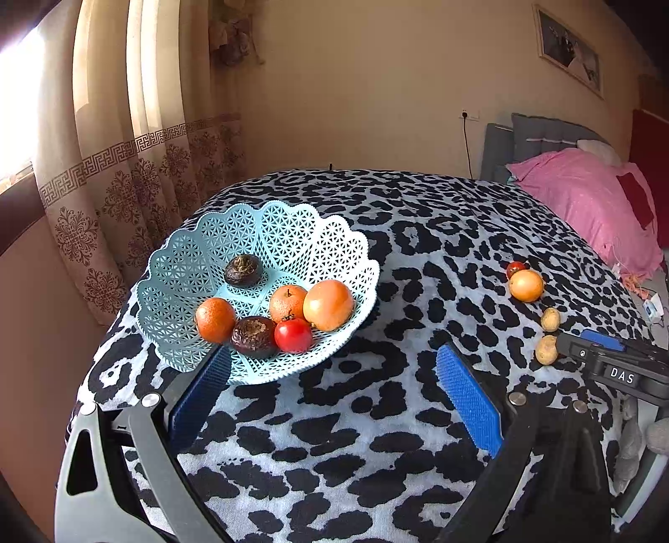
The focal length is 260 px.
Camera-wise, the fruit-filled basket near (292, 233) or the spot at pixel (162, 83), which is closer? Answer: The fruit-filled basket near (292, 233).
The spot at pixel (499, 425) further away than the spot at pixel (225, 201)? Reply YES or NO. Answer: NO.
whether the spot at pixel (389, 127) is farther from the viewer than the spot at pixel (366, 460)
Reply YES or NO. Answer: YES.
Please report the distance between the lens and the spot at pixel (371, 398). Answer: 17.3cm.
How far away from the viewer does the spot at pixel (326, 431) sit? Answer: 15.1cm.
